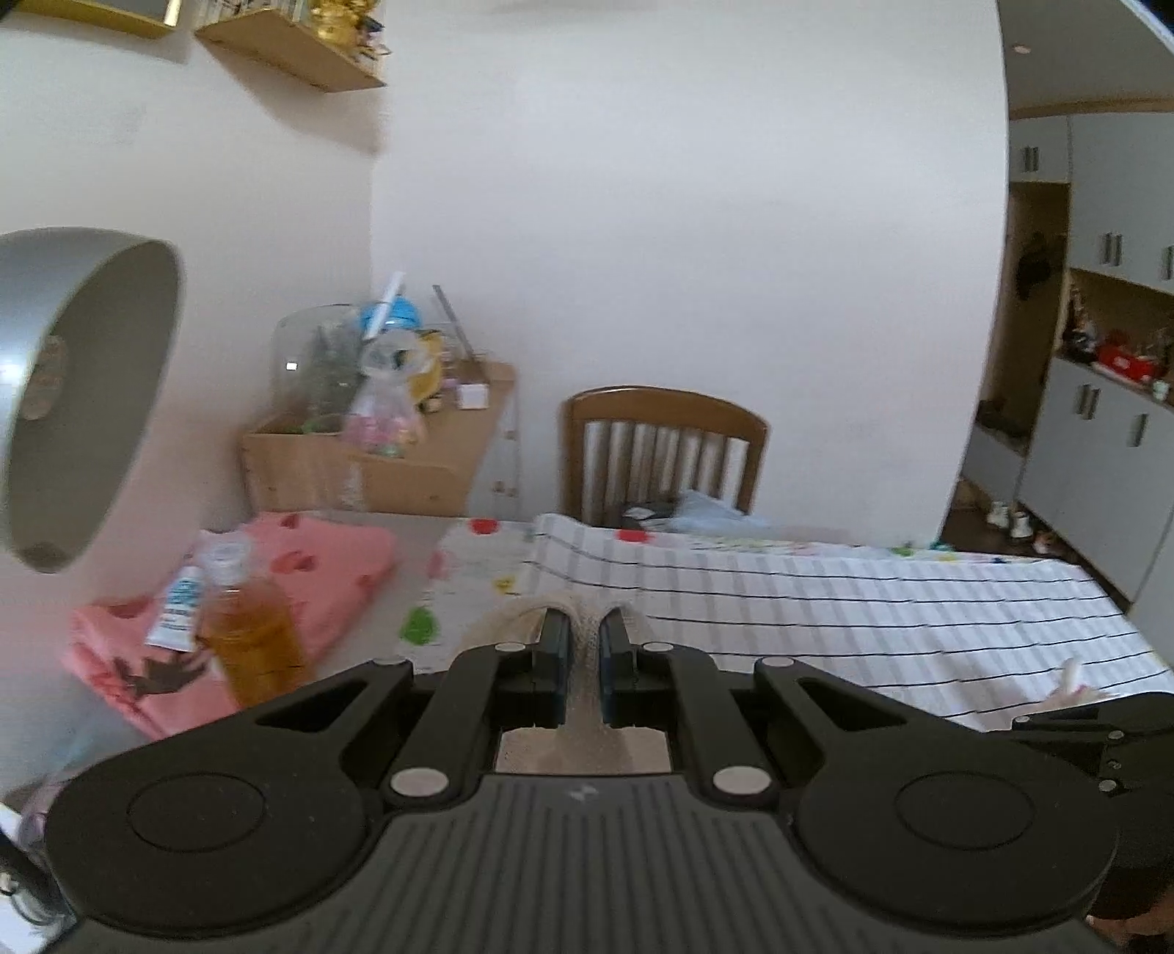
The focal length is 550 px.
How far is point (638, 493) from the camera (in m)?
1.360
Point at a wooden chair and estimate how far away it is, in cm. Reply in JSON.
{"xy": [661, 448], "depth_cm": 131.7}
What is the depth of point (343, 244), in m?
1.002
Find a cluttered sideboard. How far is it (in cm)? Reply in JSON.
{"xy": [382, 456], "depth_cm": 71.7}
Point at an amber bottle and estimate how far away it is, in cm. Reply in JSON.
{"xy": [250, 639], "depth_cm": 30.3}
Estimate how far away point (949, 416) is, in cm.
131.7
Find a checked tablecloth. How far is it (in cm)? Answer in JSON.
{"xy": [844, 610], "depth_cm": 58.1}
